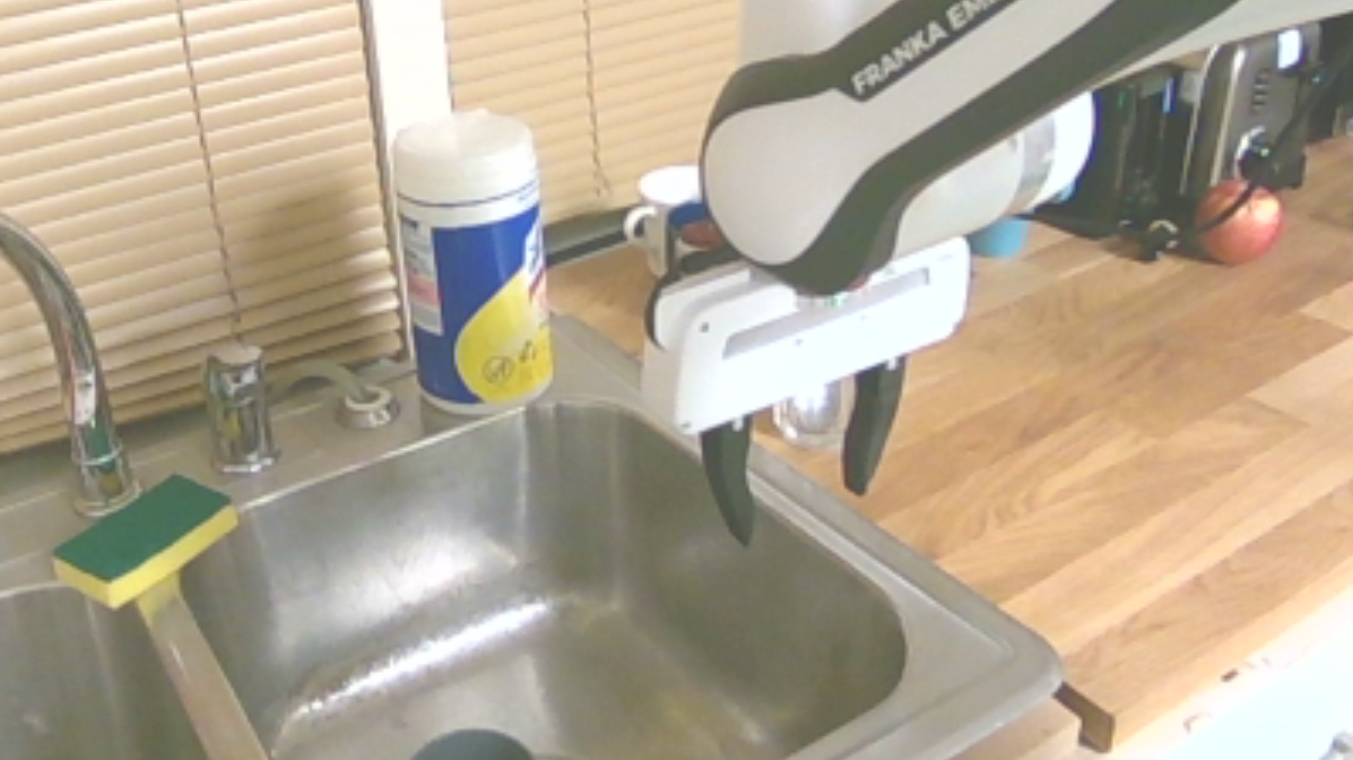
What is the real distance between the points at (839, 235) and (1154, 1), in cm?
15.3
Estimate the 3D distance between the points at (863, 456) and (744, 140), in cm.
32.1
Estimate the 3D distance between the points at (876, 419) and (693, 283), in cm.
17.1
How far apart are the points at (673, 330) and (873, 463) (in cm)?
19.0
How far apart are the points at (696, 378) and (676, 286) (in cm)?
5.0
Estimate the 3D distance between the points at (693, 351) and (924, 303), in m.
0.153
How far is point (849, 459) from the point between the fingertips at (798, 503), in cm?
4.3
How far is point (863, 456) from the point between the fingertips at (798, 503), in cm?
4.7
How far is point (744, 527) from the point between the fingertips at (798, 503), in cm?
4.9
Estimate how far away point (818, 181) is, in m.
0.527
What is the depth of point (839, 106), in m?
0.515
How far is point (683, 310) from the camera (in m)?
0.684
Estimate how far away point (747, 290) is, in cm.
69.1
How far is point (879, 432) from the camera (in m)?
0.787
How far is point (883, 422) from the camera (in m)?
0.785
